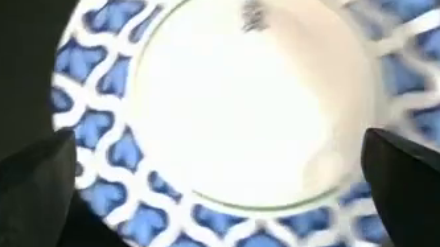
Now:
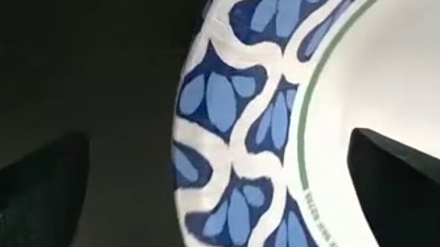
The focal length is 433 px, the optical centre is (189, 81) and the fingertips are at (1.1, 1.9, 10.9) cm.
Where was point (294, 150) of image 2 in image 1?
[128, 95]
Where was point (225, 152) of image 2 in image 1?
[82, 93]
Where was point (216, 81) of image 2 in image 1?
[75, 53]
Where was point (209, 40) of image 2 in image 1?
[72, 29]
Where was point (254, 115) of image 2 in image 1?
[101, 73]
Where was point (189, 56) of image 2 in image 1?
[61, 37]
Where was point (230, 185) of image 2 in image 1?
[85, 113]
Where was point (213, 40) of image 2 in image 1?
[74, 29]
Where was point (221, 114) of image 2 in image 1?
[78, 71]
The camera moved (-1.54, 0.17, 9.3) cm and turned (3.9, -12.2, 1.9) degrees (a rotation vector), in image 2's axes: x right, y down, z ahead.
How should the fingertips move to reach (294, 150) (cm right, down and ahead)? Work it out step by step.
Same point in image 1: (128, 95)
Lens distortion: small
With the camera's turn undone = (128, 95) rotated by (-3.9, 12.2, -1.9) degrees = (222, 125)
Parallax in x = 222 − 294 = -72 px
Pixels from centre = 222 − 189 = 33 px
Depth = (focal length × move right − pixels from centre × move ahead) / parallax = (433 × (-1.54) − 33 × 9.3) / (-72) = (-666.82 − 306.9) / (-72) = -973.72 / (-72) = 13.5 cm
Right of the camera = (x − centre x) × depth / focal length = (294 − 189) × 13.5 / 433 = 3.3 cm
Down from the camera = (y − centre y) × depth / focal length = (150 − 81) × 13.5 / 433 = 2.2 cm
Offset = (right, down, depth) − fingertips = (3.3, 2.2, 13.5) − (1.1, 1.9, 10.9) = (2.2, 0.3, 2.6) cm
Between the fingers? no
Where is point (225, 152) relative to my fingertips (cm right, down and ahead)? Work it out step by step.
Same point in image 1: (82, 93)
Lens distortion: small
With the camera's turn undone = (82, 93) rotated by (-3.9, 12.2, -1.9) degrees = (177, 124)
Parallax in x = 177 − 225 = -48 px
Pixels from centre = 177 − 189 = -12 px
Depth = (focal length × move right − pixels from centre × move ahead) / parallax = (433 × (-1.54) − (-12) × 9.3) / (-48) = (-666.82 − (-111.6)) / (-48) = -555.22 / (-48) = 11.6 cm
Right of the camera = (x − centre x) × depth / focal length = (225 − 189) × 11.6 / 433 = 1.0 cm
Down from the camera = (y − centre y) × depth / focal length = (152 − 81) × 11.6 / 433 = 1.9 cm
Offset = (right, down, depth) − fingertips = (1.0, 1.9, 11.6) − (1.1, 1.9, 10.9) = (-0.1, 0.0, 0.7) cm
Between the fingers? maybe
